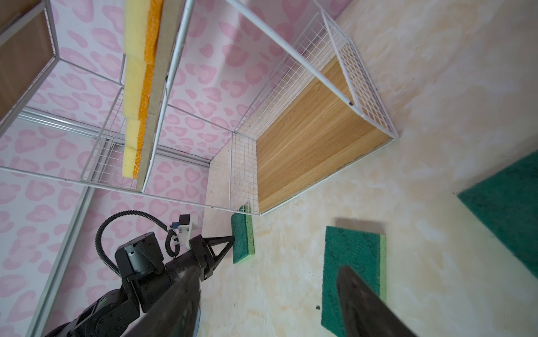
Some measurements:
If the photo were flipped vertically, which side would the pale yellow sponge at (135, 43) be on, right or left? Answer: Left
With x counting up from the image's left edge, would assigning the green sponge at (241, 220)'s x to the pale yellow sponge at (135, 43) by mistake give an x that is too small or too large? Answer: Too large
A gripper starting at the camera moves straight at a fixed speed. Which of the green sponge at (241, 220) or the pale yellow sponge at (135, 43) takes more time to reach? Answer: The green sponge
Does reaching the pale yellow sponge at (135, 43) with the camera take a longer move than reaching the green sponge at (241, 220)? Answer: No
